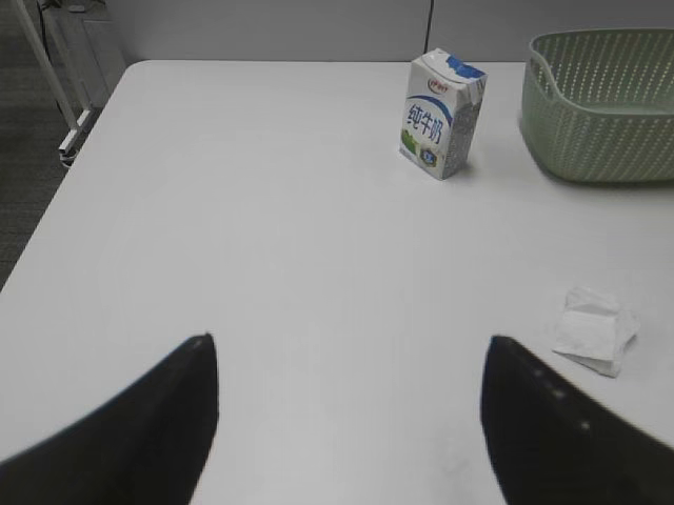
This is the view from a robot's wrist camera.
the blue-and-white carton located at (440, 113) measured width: 7.1 cm
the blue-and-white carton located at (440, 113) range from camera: 47.6 cm
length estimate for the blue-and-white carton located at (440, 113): 11.2 cm
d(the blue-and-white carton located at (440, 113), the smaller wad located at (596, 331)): 22.8 cm
